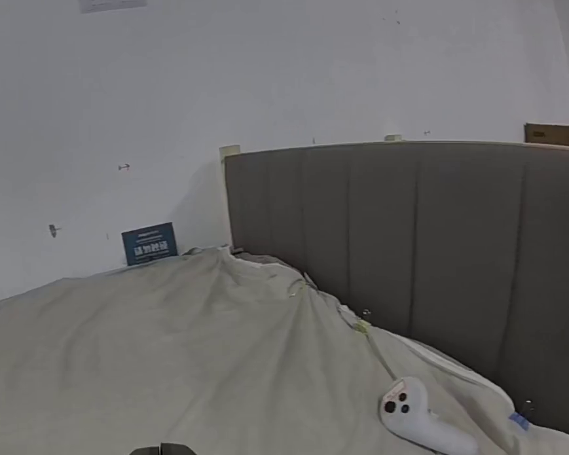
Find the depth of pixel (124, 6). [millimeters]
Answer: 1054 millimeters.
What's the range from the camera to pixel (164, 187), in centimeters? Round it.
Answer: 120 centimeters.
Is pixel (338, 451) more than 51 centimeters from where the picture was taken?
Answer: No.
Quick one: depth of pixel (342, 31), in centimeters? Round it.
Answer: 150 centimeters.
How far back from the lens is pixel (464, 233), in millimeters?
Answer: 453 millimeters.
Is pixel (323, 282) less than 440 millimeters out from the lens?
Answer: No.
